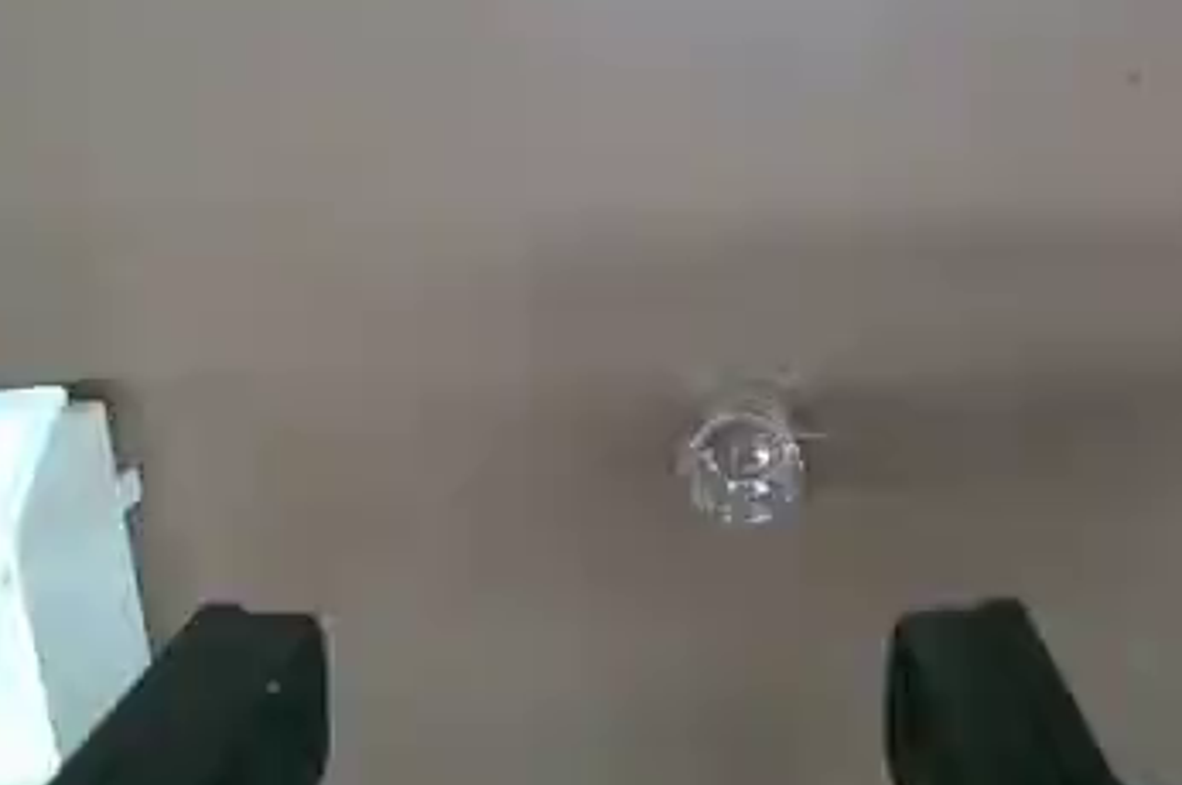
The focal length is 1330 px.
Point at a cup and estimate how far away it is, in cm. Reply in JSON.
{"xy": [743, 462], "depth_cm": 63.4}
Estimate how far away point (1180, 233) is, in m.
0.601
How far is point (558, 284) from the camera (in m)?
0.621
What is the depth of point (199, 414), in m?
0.644
